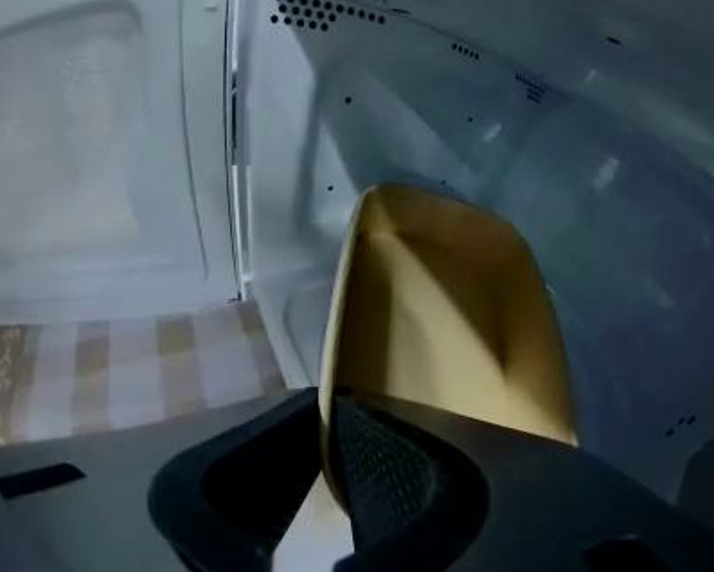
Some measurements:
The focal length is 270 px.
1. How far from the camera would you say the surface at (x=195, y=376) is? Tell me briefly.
Looks like 0.186 m.
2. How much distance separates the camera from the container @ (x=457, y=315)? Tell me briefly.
Looks like 0.174 m.
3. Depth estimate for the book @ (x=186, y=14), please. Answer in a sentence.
I can't spot any book.
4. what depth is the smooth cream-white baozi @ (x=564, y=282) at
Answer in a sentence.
I don't see any smooth cream-white baozi in this image.
